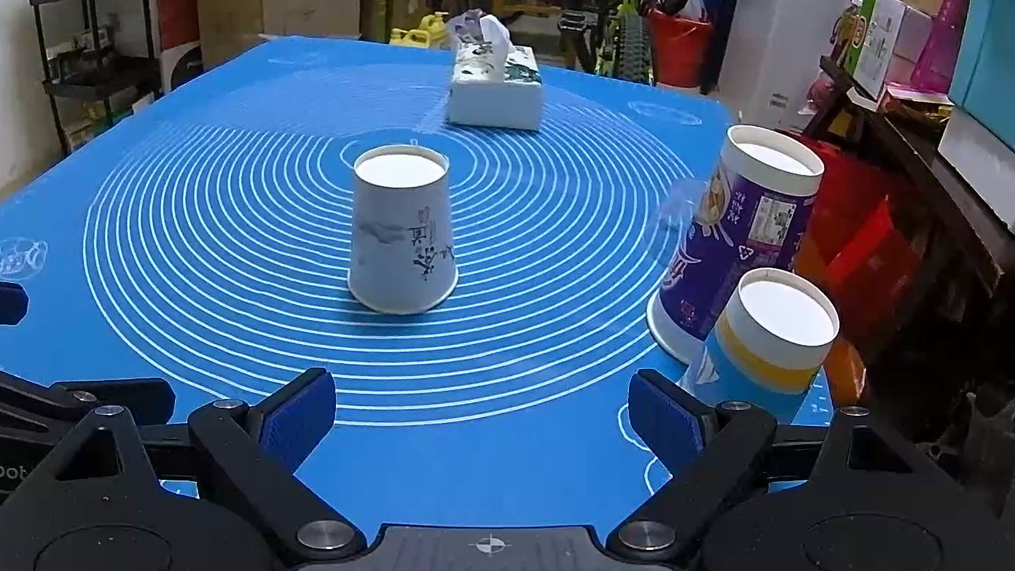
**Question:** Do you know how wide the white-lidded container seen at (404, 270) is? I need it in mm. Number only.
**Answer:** 56

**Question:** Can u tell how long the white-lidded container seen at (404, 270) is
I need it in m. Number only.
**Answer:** 0.098

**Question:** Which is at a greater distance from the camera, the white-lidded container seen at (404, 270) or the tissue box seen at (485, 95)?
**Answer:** tissue box

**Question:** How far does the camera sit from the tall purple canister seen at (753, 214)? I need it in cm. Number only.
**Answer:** 24.8

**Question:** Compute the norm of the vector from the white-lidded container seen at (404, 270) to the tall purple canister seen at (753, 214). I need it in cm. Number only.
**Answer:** 18.7

